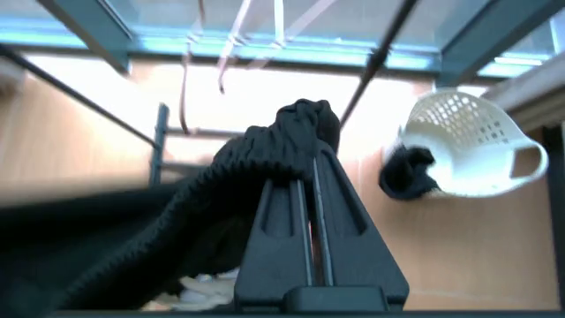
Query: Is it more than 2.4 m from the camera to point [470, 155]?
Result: No
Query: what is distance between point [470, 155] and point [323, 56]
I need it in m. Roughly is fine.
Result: 0.8 m
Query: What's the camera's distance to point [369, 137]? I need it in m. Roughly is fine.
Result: 1.3 m
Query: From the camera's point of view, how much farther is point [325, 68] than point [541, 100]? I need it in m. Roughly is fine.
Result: 0.4 m
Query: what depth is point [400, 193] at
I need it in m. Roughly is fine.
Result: 1.0 m
